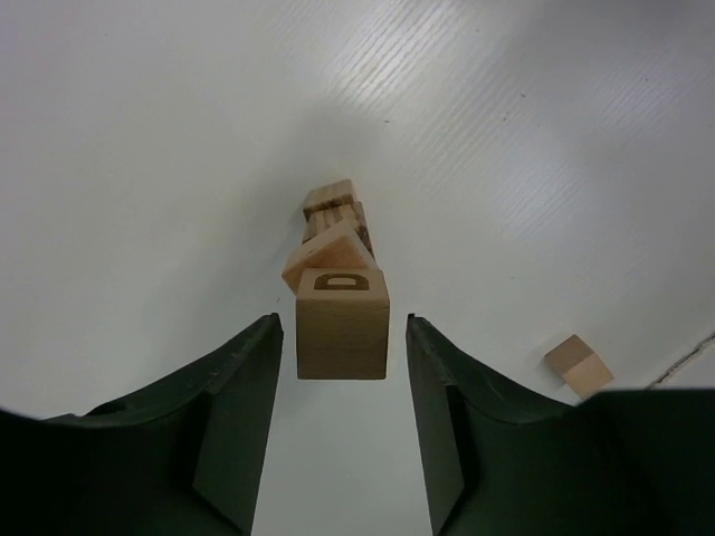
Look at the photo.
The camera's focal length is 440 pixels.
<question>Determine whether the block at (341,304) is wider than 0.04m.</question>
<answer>no</answer>
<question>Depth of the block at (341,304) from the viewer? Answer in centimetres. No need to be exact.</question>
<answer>14cm</answer>
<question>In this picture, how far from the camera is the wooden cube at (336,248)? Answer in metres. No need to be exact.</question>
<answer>0.16m</answer>
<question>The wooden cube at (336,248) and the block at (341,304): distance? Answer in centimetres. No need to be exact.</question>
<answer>3cm</answer>
